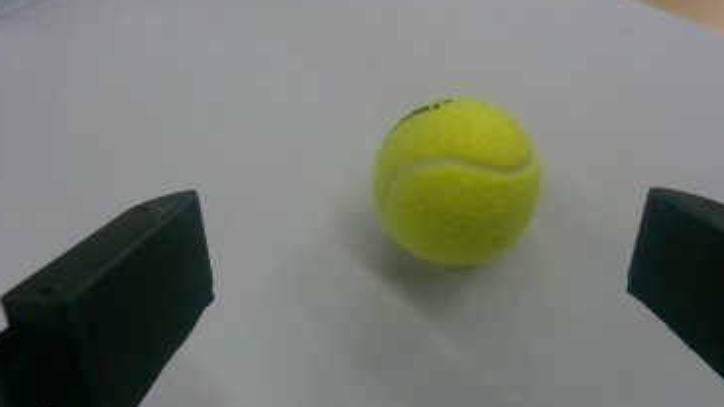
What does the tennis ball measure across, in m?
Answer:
0.061 meters.
